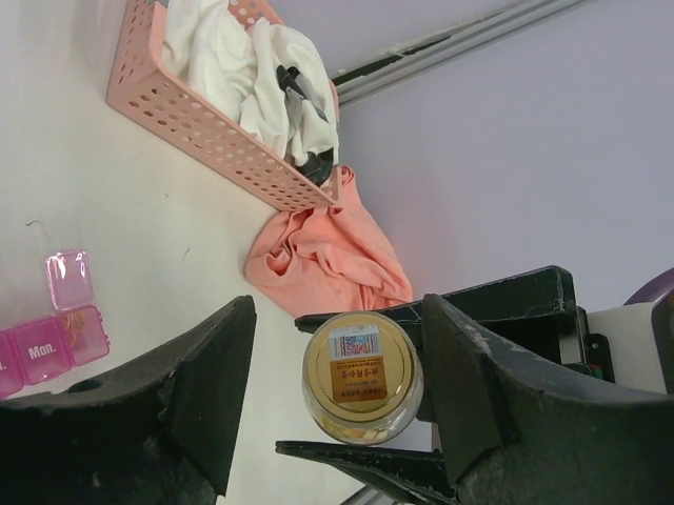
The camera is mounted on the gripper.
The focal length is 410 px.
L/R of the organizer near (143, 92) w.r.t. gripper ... left
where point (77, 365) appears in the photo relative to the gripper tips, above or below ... below
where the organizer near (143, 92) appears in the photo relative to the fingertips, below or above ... above
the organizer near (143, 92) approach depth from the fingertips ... 24.8cm
